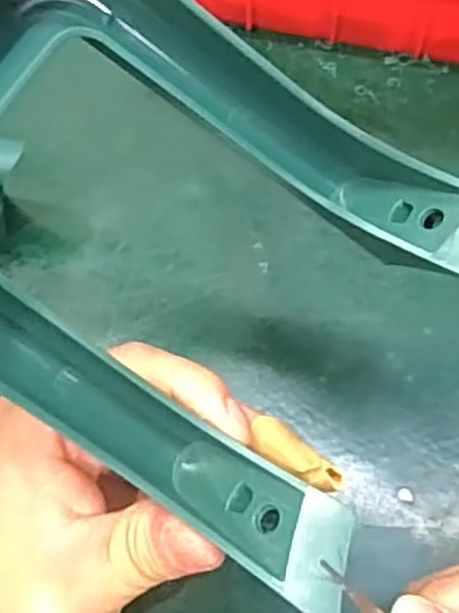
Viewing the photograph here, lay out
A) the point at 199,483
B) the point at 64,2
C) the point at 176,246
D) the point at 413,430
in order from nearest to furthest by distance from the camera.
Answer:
1. the point at 64,2
2. the point at 199,483
3. the point at 413,430
4. the point at 176,246

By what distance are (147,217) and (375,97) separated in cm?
13.8

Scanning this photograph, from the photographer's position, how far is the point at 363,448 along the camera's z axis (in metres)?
0.34

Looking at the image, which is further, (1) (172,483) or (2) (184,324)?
(2) (184,324)

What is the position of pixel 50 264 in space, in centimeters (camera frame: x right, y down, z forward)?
(-8.6, -2.1, 37.8)

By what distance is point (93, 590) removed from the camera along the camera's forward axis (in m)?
0.22

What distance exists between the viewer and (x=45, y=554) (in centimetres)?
22.6

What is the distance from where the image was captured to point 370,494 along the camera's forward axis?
33.6 cm

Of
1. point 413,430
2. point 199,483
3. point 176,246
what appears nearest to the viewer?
point 199,483

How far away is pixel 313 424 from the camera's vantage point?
0.35 metres

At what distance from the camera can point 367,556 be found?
0.33m

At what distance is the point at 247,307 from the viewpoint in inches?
14.49

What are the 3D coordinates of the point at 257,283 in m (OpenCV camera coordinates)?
(0.013, -0.011, 0.372)

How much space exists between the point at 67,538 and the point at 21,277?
0.561 feet

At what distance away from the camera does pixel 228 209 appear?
1.276 ft

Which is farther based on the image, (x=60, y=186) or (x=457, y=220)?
(x=60, y=186)

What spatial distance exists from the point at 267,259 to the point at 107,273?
7.7cm

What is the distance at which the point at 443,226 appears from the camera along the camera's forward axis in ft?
0.75

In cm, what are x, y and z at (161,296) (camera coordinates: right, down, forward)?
(-3.2, -0.5, 37.1)

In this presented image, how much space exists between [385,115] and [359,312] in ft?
0.36

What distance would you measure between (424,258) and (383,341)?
0.14m

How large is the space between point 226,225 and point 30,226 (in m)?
0.10

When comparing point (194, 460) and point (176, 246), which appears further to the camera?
point (176, 246)
